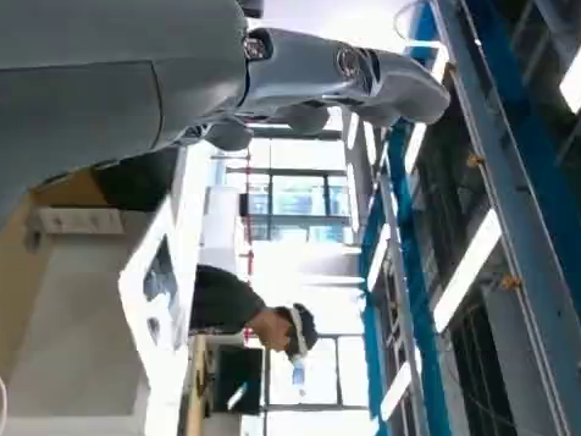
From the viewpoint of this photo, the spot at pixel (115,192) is 83.1 cm away.
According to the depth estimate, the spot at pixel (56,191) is 83.3 cm from the camera.
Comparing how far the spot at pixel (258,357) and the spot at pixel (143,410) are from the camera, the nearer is the spot at pixel (143,410).
